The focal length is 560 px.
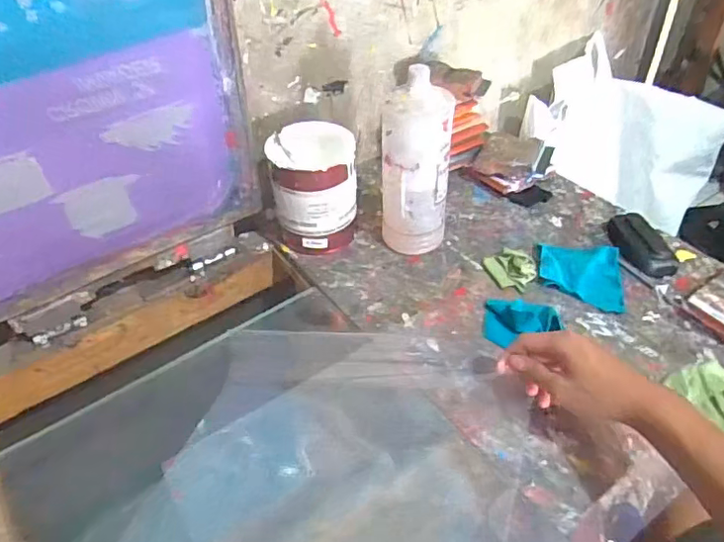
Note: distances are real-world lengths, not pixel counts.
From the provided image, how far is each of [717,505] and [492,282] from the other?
0.348m

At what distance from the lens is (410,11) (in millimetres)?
795

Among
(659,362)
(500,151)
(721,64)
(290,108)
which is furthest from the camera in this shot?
(721,64)

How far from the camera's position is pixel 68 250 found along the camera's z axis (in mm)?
614

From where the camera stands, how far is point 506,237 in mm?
769

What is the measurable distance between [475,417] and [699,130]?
689 millimetres

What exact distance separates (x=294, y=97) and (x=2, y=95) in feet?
1.209

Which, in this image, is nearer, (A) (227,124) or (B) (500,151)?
(A) (227,124)

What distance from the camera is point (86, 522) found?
2.208 feet

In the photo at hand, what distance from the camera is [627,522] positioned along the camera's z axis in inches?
19.06

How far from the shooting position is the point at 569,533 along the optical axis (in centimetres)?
49.1

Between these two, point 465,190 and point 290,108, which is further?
point 465,190

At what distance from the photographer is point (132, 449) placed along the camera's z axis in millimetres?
711

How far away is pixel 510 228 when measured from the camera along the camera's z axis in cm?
78.0

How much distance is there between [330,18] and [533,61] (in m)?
0.445

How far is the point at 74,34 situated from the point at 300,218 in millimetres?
317

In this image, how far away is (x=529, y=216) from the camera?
2.604 feet

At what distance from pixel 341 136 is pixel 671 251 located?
0.438m

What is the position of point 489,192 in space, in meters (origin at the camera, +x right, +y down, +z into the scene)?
(0.190, -0.118, 0.843)

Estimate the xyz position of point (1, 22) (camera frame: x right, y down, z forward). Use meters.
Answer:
(-0.285, -0.196, 0.445)

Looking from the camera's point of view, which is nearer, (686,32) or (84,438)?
(84,438)

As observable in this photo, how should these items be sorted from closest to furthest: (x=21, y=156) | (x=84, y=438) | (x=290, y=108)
(x=21, y=156), (x=84, y=438), (x=290, y=108)

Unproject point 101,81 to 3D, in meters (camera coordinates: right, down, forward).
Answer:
(-0.242, -0.176, 0.523)
